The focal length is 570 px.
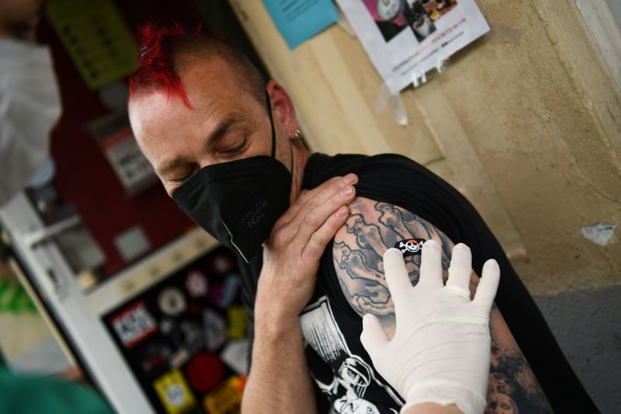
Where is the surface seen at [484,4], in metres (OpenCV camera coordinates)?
(0.50, -0.58, 1.64)

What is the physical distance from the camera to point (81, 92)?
12.0 feet

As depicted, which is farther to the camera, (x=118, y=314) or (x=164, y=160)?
(x=118, y=314)

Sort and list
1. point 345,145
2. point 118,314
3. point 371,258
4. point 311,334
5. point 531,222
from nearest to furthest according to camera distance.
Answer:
point 371,258 → point 311,334 → point 531,222 → point 345,145 → point 118,314

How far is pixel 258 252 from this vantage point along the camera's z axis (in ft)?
6.19

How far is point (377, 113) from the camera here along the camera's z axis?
2184 millimetres

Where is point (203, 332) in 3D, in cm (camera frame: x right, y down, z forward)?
(-67, 79, 362)

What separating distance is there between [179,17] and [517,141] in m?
2.72

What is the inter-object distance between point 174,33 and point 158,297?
7.12 feet

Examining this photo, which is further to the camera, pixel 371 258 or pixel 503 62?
pixel 503 62

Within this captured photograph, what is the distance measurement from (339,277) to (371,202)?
0.20m

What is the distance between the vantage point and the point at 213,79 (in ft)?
5.09

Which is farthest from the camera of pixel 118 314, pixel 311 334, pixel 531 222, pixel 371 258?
pixel 118 314

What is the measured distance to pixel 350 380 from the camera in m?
1.49

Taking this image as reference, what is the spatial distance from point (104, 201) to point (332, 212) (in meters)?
2.66

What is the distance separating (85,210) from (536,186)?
2.84 metres

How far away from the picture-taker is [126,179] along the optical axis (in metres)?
3.66

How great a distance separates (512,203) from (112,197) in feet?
8.71

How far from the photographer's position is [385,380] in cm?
142

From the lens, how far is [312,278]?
4.97 feet

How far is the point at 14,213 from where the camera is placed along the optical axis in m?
3.28

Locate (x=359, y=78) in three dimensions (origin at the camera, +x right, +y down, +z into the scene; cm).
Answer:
(19, -48, 217)

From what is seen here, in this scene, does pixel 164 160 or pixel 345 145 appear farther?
pixel 345 145
